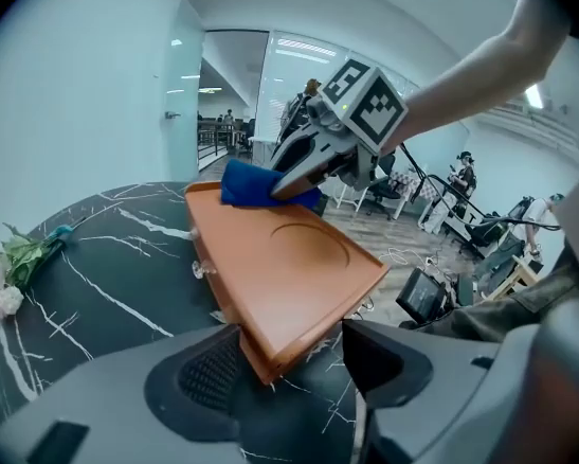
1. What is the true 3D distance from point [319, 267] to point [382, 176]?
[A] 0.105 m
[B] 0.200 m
B
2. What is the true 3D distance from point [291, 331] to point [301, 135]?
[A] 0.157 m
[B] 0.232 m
B
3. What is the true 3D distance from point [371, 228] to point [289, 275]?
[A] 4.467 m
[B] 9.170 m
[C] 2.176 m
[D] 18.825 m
C
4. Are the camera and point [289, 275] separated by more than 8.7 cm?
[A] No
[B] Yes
B
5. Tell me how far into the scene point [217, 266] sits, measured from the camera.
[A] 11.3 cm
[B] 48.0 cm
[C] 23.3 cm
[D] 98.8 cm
A
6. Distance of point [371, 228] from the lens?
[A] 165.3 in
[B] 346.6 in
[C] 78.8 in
C
